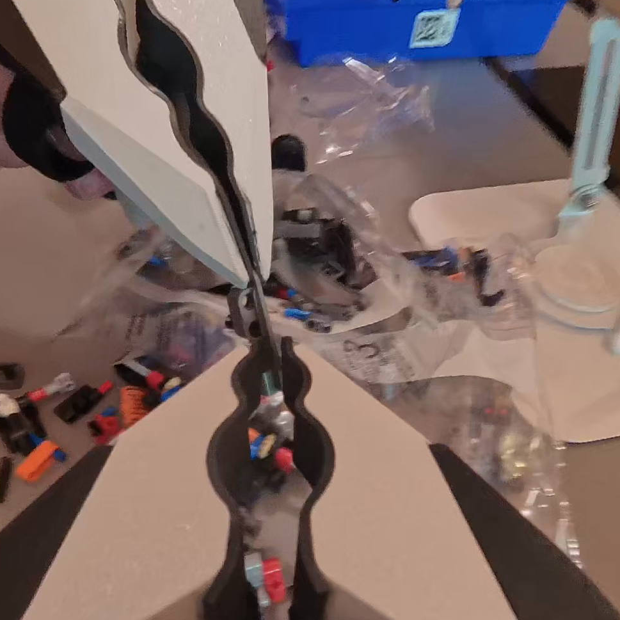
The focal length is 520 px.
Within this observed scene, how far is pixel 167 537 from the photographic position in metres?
0.070

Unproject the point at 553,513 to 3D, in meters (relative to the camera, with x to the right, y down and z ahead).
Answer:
(0.105, 0.090, 0.220)

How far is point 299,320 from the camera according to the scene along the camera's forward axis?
11.48 inches

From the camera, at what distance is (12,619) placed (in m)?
0.056

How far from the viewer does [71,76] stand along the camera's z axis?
0.460 ft

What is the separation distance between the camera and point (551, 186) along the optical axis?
1.499 feet

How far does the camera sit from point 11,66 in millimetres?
140

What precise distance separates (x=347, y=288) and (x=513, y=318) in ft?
0.312

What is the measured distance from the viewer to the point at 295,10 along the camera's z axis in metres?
0.530

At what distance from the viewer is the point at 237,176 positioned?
147mm

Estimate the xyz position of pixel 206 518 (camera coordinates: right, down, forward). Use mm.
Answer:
(-16, 32, 74)

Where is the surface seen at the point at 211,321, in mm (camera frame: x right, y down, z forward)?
(-49, 8, 251)

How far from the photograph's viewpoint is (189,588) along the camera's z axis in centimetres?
6.2
